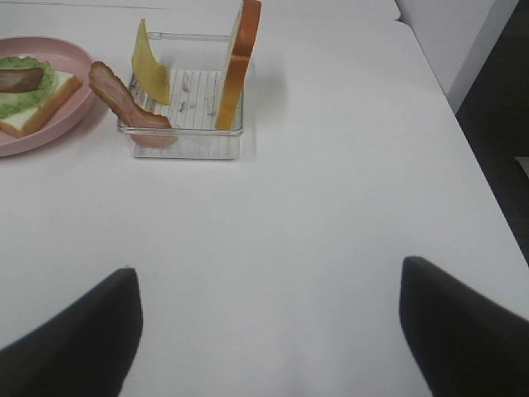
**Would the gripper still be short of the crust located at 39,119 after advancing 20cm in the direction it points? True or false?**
true

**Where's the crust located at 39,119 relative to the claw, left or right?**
left

